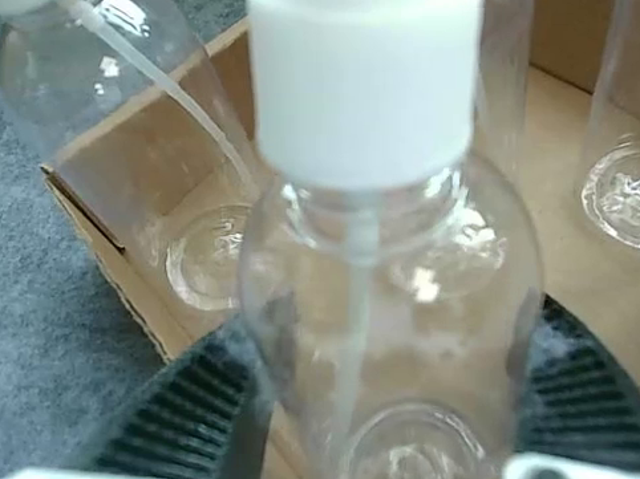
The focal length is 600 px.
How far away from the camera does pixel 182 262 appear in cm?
18.6

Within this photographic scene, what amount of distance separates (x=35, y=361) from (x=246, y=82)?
0.11 m

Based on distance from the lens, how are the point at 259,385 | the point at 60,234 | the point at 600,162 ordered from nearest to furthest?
the point at 259,385 → the point at 600,162 → the point at 60,234

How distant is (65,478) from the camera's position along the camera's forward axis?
77mm

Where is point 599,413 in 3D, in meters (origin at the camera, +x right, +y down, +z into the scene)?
(0.040, 0.025, 0.088)

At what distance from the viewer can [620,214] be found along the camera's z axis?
169 millimetres

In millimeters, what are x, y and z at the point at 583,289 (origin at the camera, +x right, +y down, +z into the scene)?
(72, 14, 165)

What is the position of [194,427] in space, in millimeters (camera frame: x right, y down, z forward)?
(-20, 29, 95)

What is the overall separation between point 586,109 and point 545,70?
21 millimetres

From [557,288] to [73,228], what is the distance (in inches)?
6.39

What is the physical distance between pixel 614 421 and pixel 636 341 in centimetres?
8.0

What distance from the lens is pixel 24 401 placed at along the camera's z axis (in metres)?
0.18

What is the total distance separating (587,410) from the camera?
8.9cm

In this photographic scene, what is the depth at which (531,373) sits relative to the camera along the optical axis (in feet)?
0.32

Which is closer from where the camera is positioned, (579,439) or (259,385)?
(579,439)

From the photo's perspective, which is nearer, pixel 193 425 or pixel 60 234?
pixel 193 425

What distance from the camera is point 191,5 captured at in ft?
0.90

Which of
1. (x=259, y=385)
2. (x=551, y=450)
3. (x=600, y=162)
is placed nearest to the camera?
(x=551, y=450)

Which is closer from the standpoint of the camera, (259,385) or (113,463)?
(113,463)

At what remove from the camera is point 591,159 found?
177 mm

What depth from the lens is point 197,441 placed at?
9.3cm
